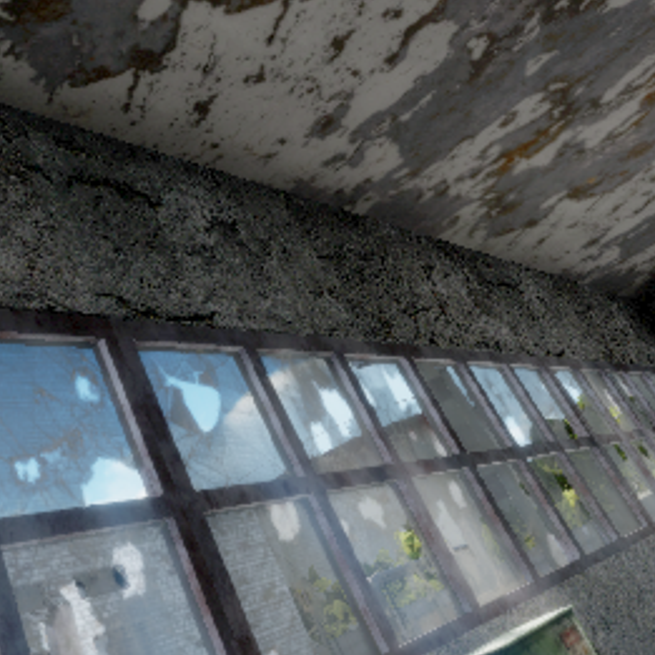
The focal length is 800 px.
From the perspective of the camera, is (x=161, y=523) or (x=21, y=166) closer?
(x=161, y=523)

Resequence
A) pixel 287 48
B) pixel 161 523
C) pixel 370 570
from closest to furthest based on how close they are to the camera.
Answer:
pixel 161 523 → pixel 287 48 → pixel 370 570

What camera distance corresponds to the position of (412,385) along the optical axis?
820cm

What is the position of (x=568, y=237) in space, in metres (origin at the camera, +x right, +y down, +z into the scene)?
(3.70, -1.50, 13.91)

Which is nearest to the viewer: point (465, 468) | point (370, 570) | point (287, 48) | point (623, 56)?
point (287, 48)

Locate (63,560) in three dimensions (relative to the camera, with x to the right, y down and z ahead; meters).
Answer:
(-11.00, 9.66, 32.32)

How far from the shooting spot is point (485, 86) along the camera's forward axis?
8420mm

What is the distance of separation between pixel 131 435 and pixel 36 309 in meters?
0.93

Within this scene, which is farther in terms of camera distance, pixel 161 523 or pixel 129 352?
pixel 129 352

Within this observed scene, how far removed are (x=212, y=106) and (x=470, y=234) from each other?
604 cm

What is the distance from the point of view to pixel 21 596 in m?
38.9

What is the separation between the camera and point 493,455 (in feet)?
27.9

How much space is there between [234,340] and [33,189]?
1.86 meters

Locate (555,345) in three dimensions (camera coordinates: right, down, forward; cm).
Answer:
(316, 21, 1262)

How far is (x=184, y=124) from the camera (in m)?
6.56

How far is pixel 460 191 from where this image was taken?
10398 millimetres

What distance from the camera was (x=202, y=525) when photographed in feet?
15.1

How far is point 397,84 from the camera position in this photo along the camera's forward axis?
24.9 ft

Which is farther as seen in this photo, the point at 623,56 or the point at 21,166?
the point at 623,56

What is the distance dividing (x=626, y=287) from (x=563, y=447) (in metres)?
9.43

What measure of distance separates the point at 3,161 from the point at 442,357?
213 inches

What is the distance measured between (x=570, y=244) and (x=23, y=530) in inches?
479

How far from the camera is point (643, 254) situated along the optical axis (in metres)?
17.0
